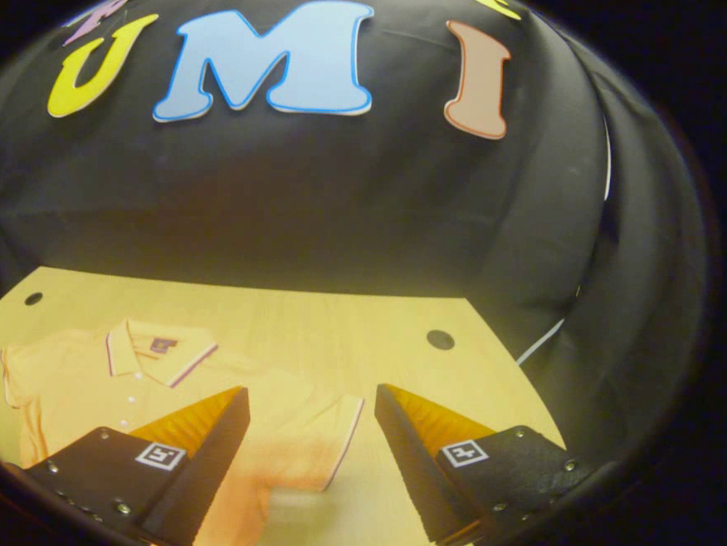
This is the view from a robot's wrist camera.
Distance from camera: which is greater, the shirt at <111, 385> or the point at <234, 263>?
point at <234, 263>
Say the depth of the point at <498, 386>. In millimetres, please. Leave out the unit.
346
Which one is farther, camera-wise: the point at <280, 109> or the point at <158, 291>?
point at <158, 291>
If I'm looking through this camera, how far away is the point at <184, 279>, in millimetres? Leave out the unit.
455
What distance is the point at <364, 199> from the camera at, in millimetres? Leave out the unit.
428
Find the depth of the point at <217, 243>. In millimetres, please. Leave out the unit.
424
